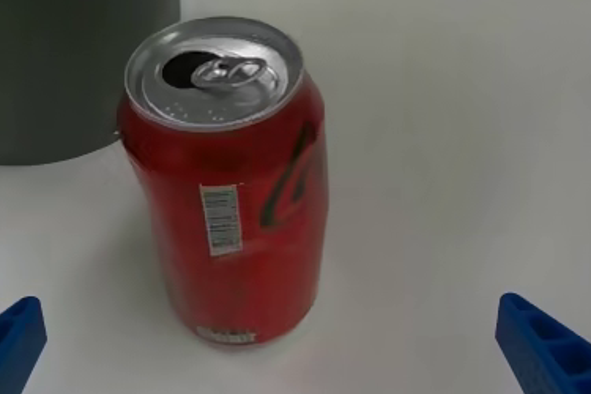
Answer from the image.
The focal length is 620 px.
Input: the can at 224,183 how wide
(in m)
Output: 0.06 m
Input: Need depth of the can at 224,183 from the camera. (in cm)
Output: 18 cm
